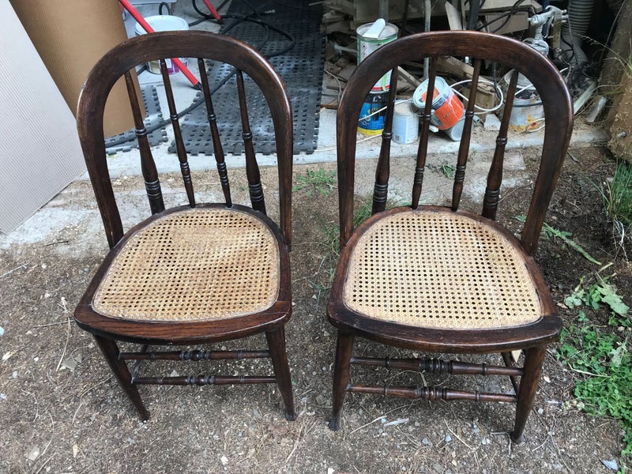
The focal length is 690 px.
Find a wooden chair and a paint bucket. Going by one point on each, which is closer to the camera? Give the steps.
Wooden chair: pixel (447, 243), depth ≈ 133.9 cm
Paint bucket: pixel (373, 43), depth ≈ 190.5 cm
Comparison: 133.9 < 190.5
Closer: wooden chair
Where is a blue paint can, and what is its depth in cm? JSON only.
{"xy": [373, 114], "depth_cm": 202.7}
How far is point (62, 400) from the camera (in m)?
1.497
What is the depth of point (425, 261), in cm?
131.3
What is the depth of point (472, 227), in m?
1.364
